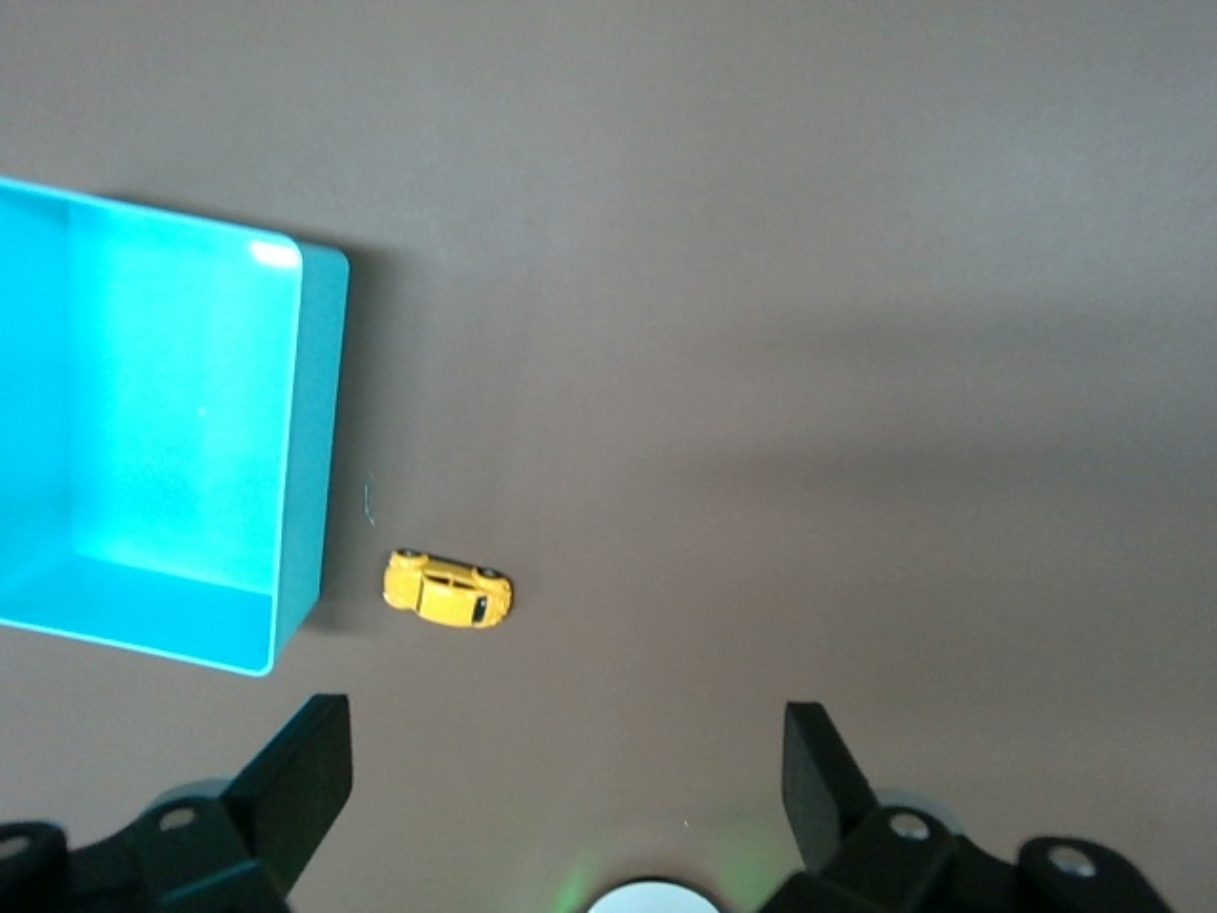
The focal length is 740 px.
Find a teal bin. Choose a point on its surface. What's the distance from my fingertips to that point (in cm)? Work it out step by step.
Where the fingertips would meet: at (568, 743), depth ≈ 16.4 cm
Teal bin: at (172, 343), depth ≈ 58.7 cm
Ahead = object depth − fingertip depth = 58.7 − 16.4 = 42.3 cm
Right of the fingertips ≈ -34.5 cm
Down from the fingertips ≈ -16.0 cm
Total distance = √(ahead² + right² + down²) = √(42.3² + (-34.5)² + (-16.0)²) = 56.9 cm
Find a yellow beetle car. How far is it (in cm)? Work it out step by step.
Position in the image: (453, 594)
Opposite edges: (385, 577), (509, 606)
Size in the image = √((509 − 385)² + (606 − 577)²) = 127 px
Real size ≈ 10.6 cm
Distance from the camera = focal length × real size / size in the image = 740 × 10.6 / 127 = 61.8 cm
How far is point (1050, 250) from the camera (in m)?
0.54
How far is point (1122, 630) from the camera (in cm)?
60.9
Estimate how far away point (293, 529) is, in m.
0.55
